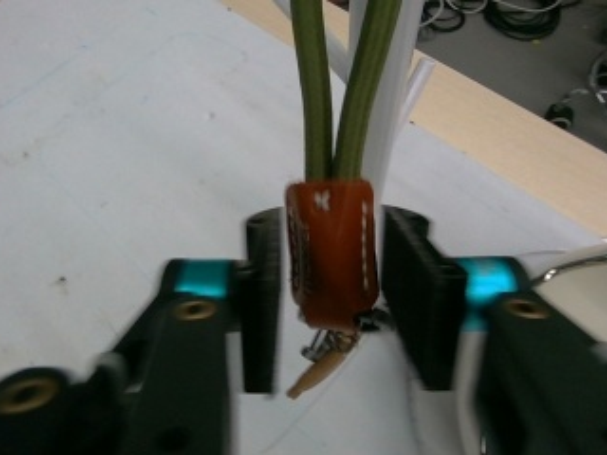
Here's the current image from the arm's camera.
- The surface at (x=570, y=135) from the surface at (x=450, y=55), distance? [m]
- 0.980m
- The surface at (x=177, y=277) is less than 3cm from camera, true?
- no
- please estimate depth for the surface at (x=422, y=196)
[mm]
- 269mm
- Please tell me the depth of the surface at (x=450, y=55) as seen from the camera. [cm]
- 116.7cm
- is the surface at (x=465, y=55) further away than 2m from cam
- no
